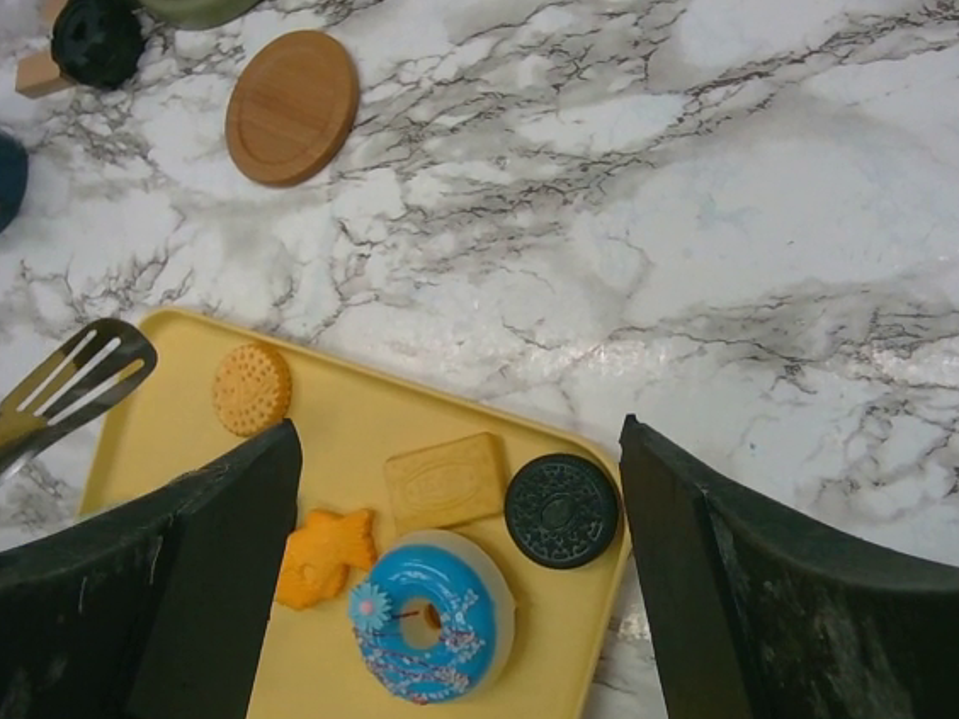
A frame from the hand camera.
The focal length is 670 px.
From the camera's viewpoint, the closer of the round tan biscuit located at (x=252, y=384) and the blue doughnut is the blue doughnut.
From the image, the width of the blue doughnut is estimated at sixty-six millimetres.
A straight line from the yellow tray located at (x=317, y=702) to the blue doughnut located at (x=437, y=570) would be one hundred eleven millimetres long.
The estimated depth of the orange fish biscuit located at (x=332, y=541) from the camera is three hundred eight millimetres.
